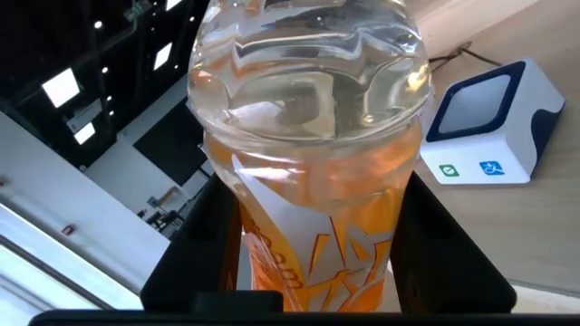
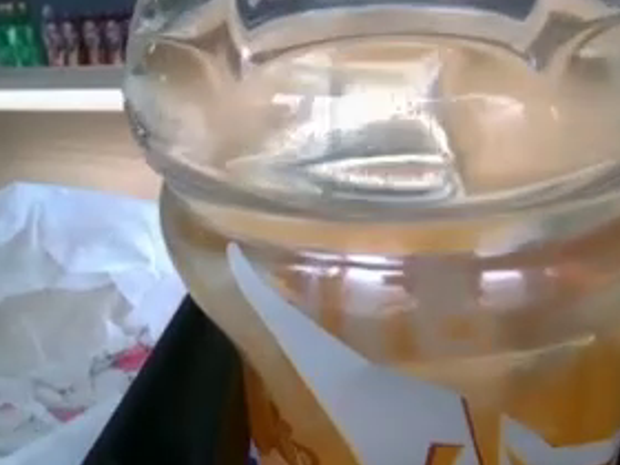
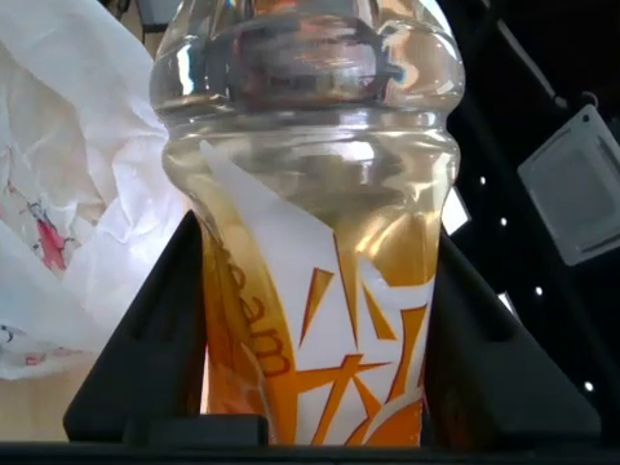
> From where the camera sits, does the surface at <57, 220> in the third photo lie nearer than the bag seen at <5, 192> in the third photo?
No
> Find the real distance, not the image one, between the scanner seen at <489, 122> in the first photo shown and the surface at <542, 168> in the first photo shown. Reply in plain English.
Looks like 2.4 inches.
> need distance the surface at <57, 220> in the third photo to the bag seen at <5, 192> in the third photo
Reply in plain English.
They're about 2.8 inches apart.
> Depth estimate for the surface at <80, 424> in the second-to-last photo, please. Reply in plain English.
16.2 inches, roughly.
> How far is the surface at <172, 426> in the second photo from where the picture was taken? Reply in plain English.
I'd estimate 3.4 inches.
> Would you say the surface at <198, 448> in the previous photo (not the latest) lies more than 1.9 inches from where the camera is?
Yes
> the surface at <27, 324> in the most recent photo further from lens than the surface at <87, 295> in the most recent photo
No
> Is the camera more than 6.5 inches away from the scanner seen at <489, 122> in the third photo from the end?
Yes
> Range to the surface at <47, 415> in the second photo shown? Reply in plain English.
It's 19.3 inches away.
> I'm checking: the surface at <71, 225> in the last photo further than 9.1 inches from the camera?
Yes
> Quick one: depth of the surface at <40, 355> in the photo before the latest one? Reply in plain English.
The camera is 22.7 inches from the surface at <40, 355> in the photo before the latest one.
